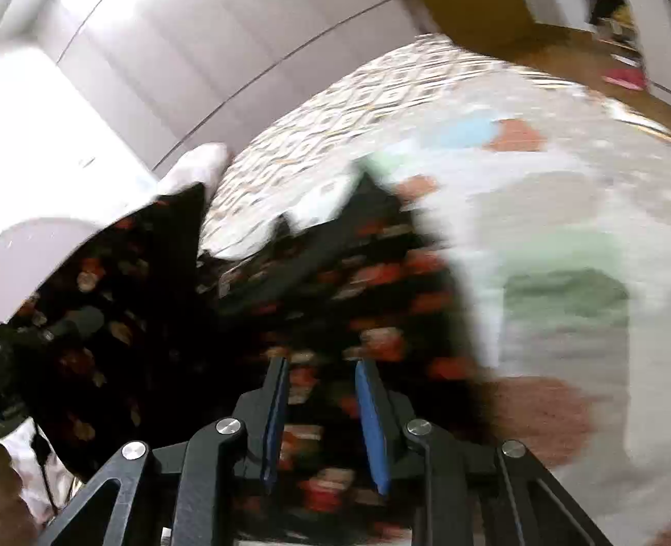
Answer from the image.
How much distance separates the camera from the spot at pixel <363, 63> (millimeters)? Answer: Approx. 1687 mm.
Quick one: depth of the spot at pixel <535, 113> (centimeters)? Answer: Approx. 29.4 cm.
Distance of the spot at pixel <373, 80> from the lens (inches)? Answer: Approx. 32.8 in.
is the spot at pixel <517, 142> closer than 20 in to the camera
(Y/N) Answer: Y.
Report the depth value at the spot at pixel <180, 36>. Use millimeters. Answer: Approx. 1443 mm.
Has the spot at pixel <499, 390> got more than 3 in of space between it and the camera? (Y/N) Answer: Y.
